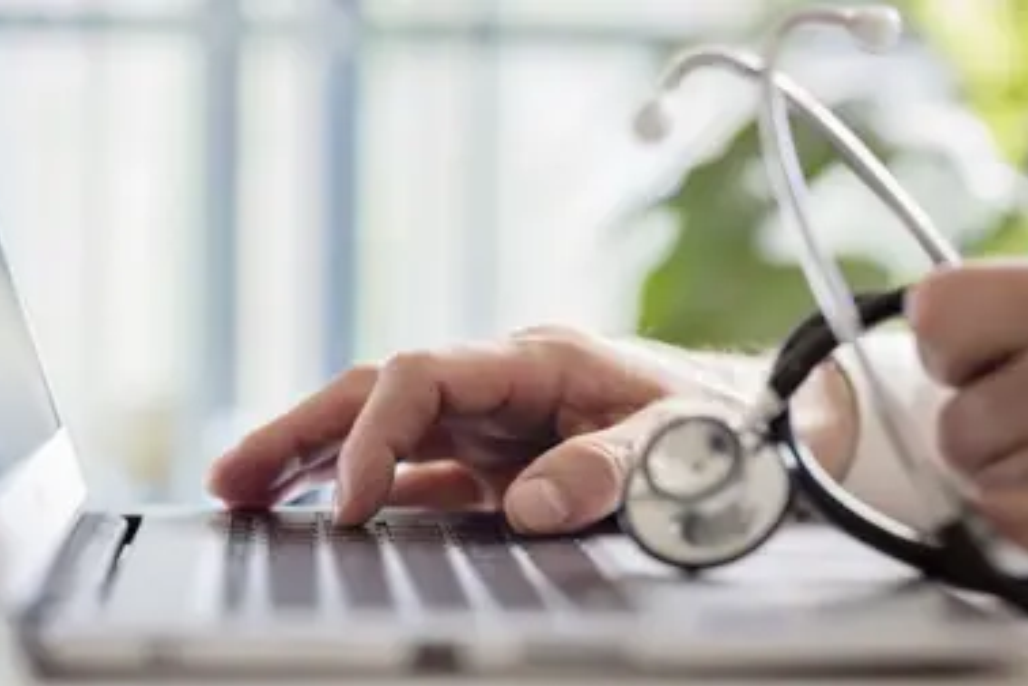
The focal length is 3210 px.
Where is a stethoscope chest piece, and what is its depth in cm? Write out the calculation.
Pixel: (703, 494)
Edges: (621, 515), (784, 472)
Size in pixels = sqrt((784 - 621)^2 + (515 - 472)^2) = 169 px
Real size: about 4.4 cm
Distance = focal length * real size / size in pixels = 3210 * 4.4 / 169 = 83.6 cm
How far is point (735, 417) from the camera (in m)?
0.83
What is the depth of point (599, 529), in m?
0.91
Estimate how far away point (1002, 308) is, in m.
0.79
